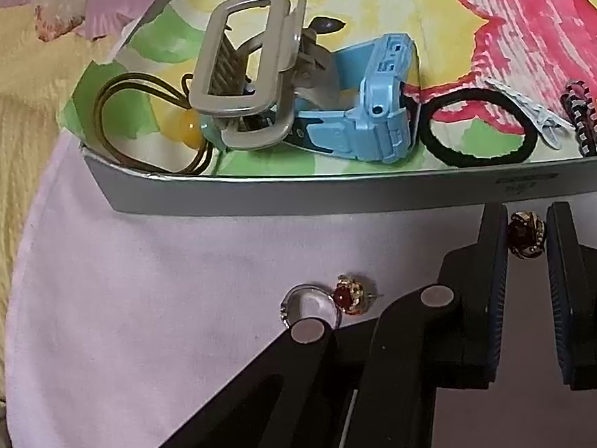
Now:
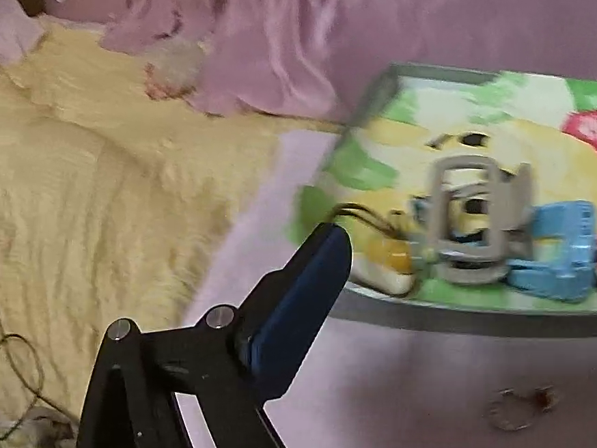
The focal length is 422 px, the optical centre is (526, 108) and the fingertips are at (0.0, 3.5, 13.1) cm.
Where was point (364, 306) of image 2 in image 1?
[136, 189]
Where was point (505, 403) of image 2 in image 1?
[299, 302]
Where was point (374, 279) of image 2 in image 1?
[164, 160]
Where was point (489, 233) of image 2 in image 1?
[258, 77]
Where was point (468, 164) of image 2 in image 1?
[253, 2]
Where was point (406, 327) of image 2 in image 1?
[207, 214]
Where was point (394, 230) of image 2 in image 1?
[183, 98]
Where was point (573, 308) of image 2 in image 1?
[388, 170]
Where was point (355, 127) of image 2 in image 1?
out of view
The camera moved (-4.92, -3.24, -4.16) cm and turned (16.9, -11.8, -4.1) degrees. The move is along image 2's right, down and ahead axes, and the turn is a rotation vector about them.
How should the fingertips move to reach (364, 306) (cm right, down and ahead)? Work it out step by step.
Match in image 1: (136, 189)
Lens distortion: too large to triangulate
Depth by eye: about 16.0 cm
Right of the camera: about -7.1 cm
Down from the camera: about 8.6 cm
Offset = (right, down, depth) - fingertips = (-7.1, 8.6, 16.0) - (0.0, 3.5, 13.1) = (-7.1, 5.1, 2.9) cm
If I closed now, would that point be between the fingertips? no
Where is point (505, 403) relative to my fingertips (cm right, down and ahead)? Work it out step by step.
Match in image 1: (299, 302)
Lens distortion: too large to triangulate
Depth by eye: about 15.0 cm
Right of the camera: about -0.9 cm
Down from the camera: about 12.8 cm
Offset = (right, down, depth) - fingertips = (-0.9, 12.8, 15.0) - (0.0, 3.5, 13.1) = (-0.9, 9.3, 1.9) cm
If I closed now, would that point be between the fingertips? no
